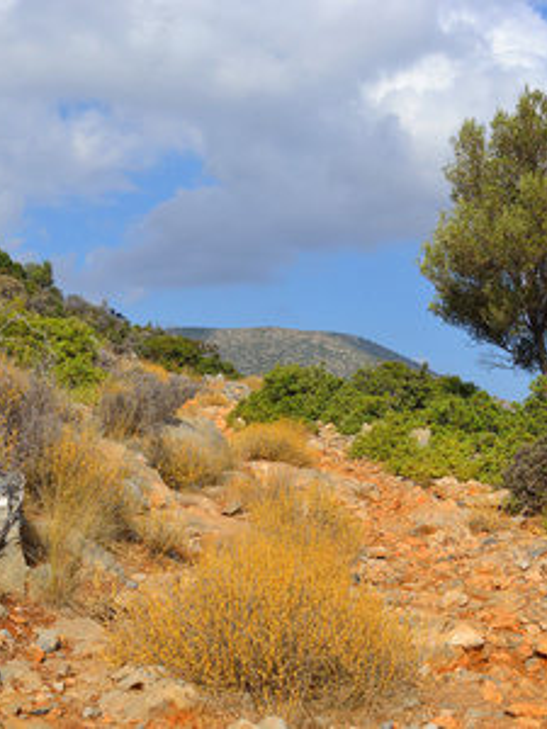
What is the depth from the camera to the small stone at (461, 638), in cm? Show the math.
Edge pixels: (444, 635), (485, 642)
Actual size across the view ≈ 30.0 cm
Apparent size = √((485 − 444)² + (642 − 635)²) = 42 px
Focal length ≈ 770 px
Distance from the camera = focal length × actual size ÷ apparent size = 770 × 30.0 ÷ 42 = 550.0 cm
